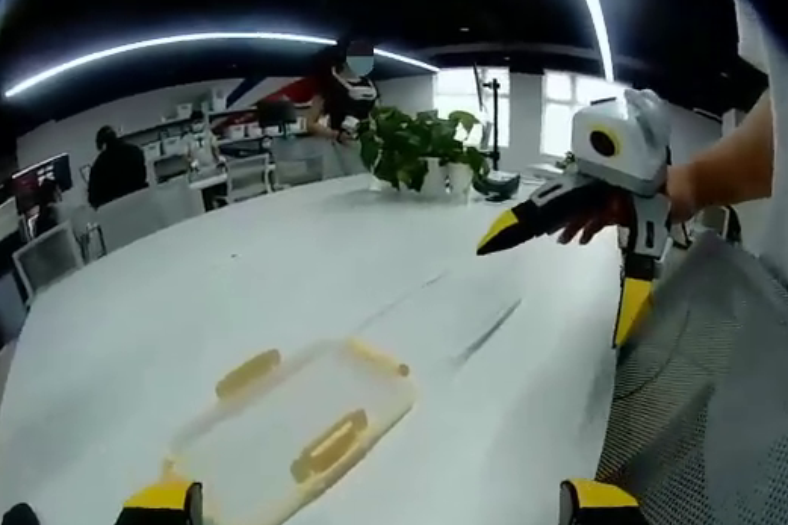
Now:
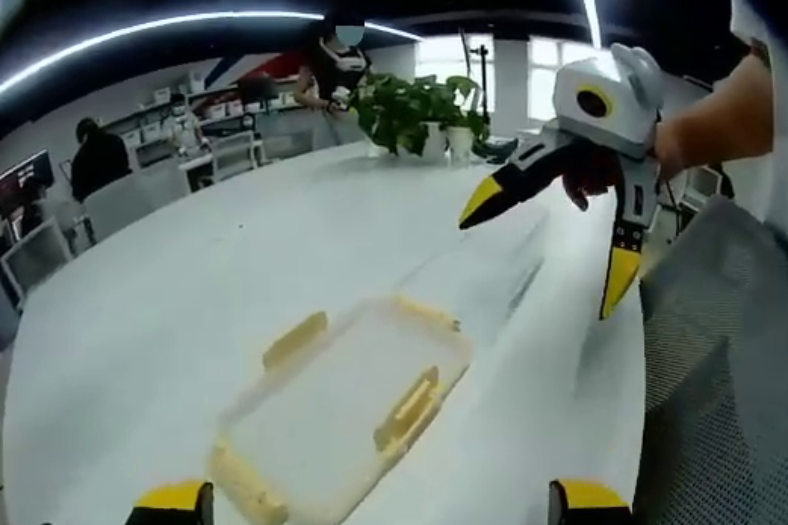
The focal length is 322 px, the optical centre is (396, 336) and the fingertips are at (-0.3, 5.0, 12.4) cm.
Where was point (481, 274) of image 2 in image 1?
[446, 318]
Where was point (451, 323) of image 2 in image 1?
[398, 367]
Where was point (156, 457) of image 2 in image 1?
[122, 462]
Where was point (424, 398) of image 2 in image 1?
[347, 439]
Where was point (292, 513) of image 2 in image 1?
out of view
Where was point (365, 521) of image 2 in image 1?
out of view
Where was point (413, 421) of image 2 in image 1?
[336, 458]
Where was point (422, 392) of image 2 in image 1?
[344, 433]
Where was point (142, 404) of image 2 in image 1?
[119, 414]
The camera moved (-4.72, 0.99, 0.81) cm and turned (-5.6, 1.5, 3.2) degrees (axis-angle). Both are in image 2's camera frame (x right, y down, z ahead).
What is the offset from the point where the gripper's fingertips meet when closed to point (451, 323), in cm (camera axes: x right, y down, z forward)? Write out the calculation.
In image 1: (398, 367)
Lens distortion: small
Without the rotation = (398, 367) rotated by (5.6, -1.5, -3.2) degrees = (390, 336)
Disparity in x = 390 - 451 = -61 px
Pixels from centre = 390 - 396 = -6 px
Depth = (focal length * move right - pixels from centre * move ahead) / disparity = (322 * (-4.72) - (-6) * 0.81) / (-61) = (-1519.84 - (-4.86)) / (-61) = -1514.98 / (-61) = 24.8 cm
Right of the camera = (x - centre x) * depth / focal length = (451 - 396) * 24.8 / 322 = 4.2 cm
Down from the camera = (y - centre y) * depth / focal length = (323 - 336) * 24.8 / 322 = -1.0 cm
From the fingertips = (right, down, depth) - fingertips = (4.2, -1.0, 24.8) - (-0.3, 5.0, 12.4) = (4.5, -6.0, 12.4) cm
Between the fingers? no
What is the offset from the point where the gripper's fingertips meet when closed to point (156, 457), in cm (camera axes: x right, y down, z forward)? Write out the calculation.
In image 1: (122, 462)
Lens distortion: too large to triangulate
Estimated depth: about 16.7 cm
Right of the camera: about -16.9 cm
Down from the camera: about 8.5 cm
From the fingertips = (right, down, depth) - fingertips = (-16.9, 8.5, 16.7) - (-0.3, 5.0, 12.4) = (-16.6, 3.5, 4.3) cm
Between the fingers? no
